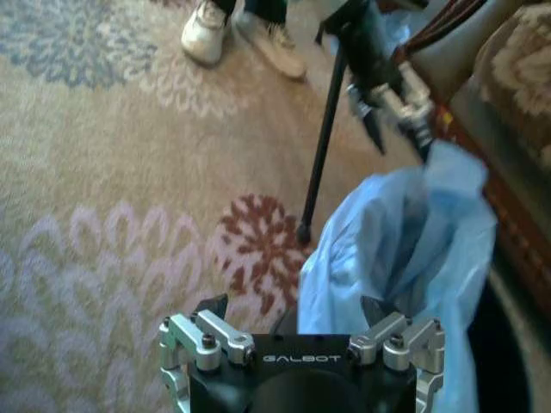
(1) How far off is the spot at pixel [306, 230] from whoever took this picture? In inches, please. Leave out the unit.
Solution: 24.0
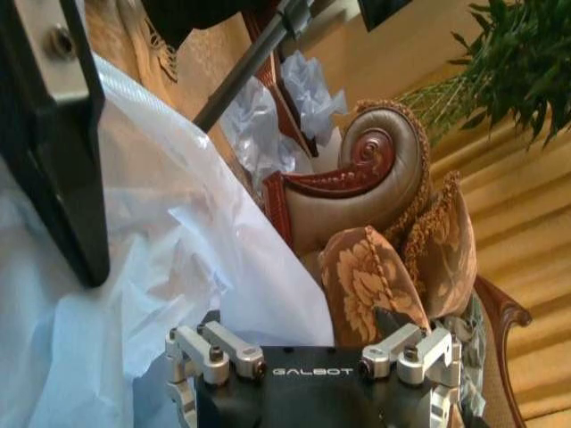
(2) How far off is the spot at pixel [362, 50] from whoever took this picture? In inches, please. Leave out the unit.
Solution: 91.5
